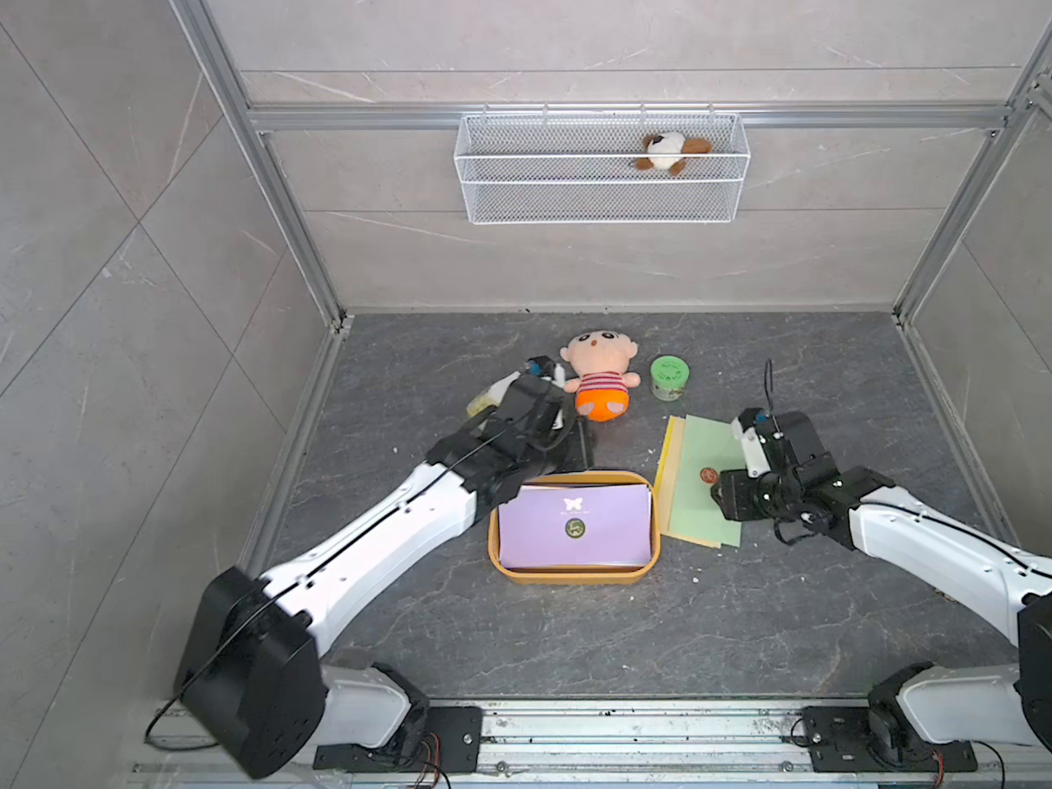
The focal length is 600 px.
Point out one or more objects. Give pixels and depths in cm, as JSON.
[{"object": "small brown white plush dog", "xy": [668, 151], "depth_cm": 88.3}, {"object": "white wire mesh basket", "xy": [643, 167], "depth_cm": 90.0}]
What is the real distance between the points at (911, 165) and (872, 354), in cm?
35.0
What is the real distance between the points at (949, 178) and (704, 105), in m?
0.46
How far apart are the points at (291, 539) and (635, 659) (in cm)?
55.2
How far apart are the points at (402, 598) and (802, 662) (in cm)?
56.5
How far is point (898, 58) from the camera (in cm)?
88.5
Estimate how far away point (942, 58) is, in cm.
88.5
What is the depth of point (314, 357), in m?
1.22
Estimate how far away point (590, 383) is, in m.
1.04
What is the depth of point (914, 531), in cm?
55.1
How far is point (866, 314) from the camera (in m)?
1.24
